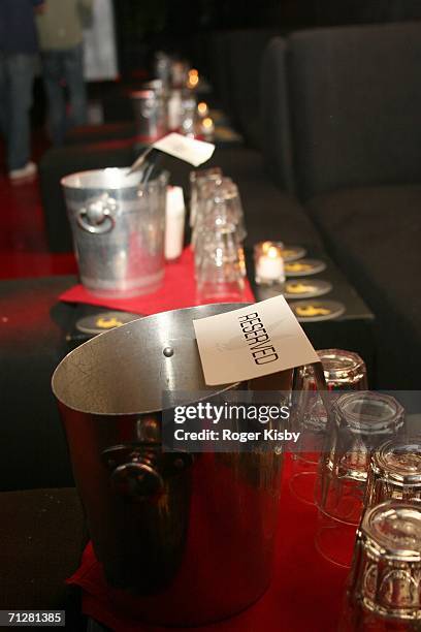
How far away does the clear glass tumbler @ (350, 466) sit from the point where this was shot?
about 40.5 inches
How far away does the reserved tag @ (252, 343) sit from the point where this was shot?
about 36.8 inches
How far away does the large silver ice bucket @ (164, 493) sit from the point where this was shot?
about 34.0 inches
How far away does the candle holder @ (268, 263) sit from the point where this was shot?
about 65.9 inches
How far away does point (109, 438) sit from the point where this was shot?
about 33.8 inches
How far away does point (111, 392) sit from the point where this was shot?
about 38.4 inches
